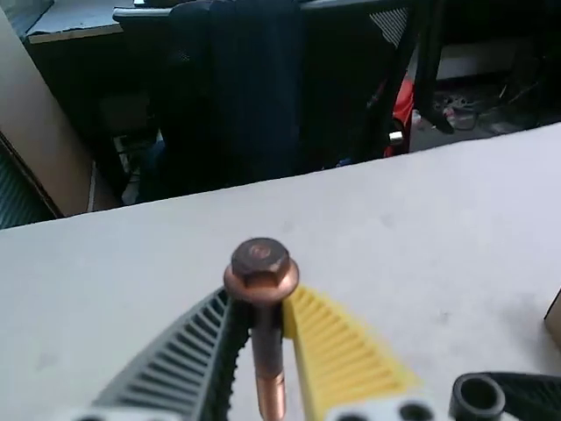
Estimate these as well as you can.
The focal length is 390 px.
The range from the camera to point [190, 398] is 8 centimeters.
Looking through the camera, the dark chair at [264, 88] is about 69 centimeters away.
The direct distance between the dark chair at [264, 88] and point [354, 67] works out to 18 centimeters.
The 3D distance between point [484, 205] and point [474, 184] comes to 4 centimeters.
